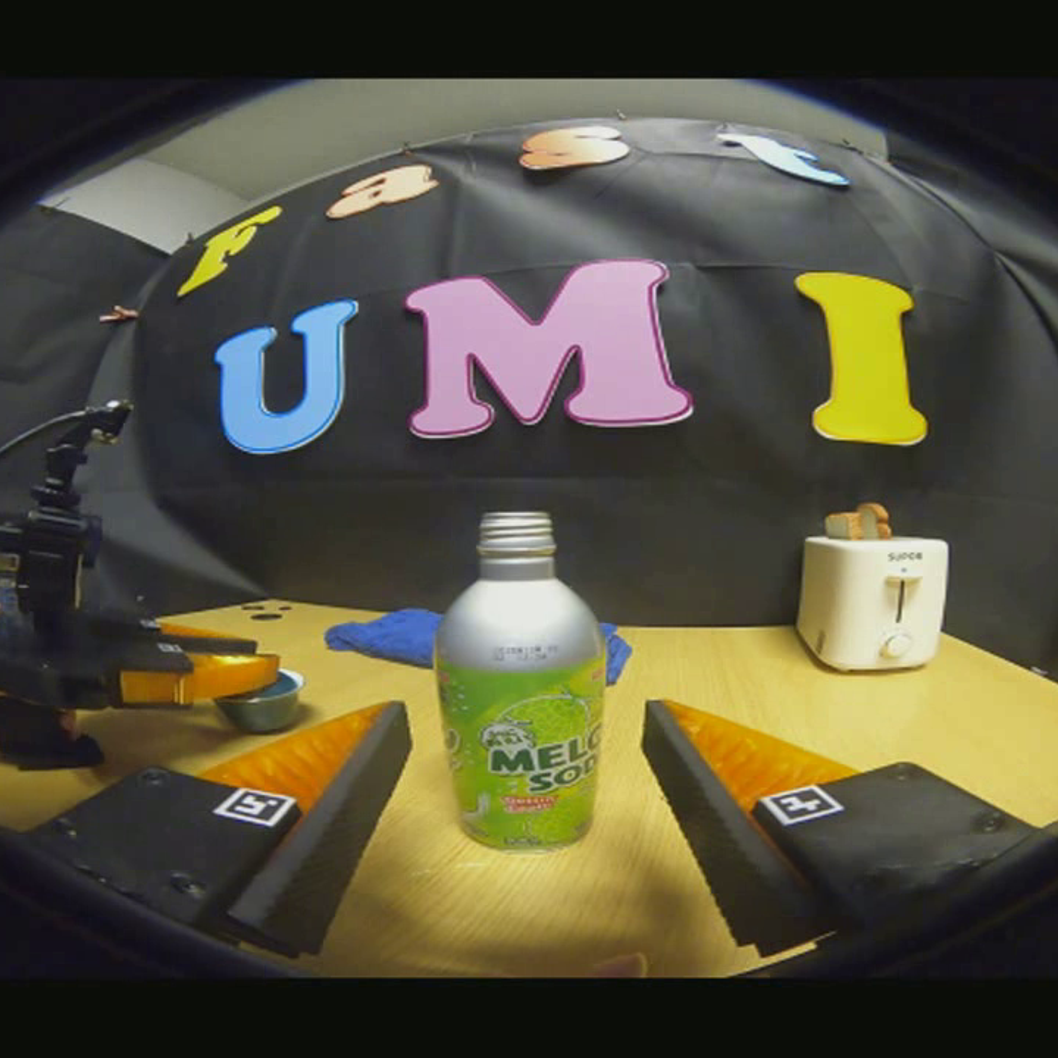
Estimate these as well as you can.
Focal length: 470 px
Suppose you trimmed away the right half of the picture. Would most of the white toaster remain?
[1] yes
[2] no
2
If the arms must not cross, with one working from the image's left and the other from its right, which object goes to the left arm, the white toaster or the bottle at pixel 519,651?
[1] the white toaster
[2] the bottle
2
